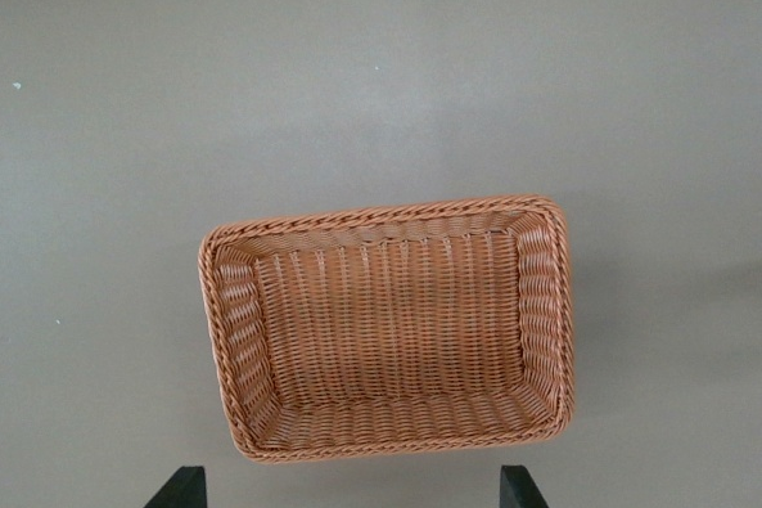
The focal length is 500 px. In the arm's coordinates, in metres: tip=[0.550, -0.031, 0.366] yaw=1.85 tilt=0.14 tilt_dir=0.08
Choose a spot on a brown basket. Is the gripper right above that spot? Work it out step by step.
Brown basket: pixel (405, 328)
Spot straight below the gripper: (385, 270)
Error right in the picture ≈ 0.022 m
Error up in the picture ≈ -0.062 m
Picture right, in the arm's axes = (cos(yaw), sin(yaw)) = (cos(1.85), sin(1.85)) = (-0.276, 0.961)
Picture up, in the arm's axes = (-sin(yaw), cos(yaw)) = (-0.961, -0.276)
Move = error right × picture right + error up × picture up = 0.022 × (-0.276, 0.961) + (-0.062) × (-0.961, -0.276) = (0.054, 0.038) m
Target = tip + move = (0.550, -0.031) + (0.054, 0.038) = (0.604, 0.007) m
Length of the move = √(0.054² + 0.038²) = 0.066 m
Lined up (within 0.02 m)? 0.066 ≥ 0.02, so no
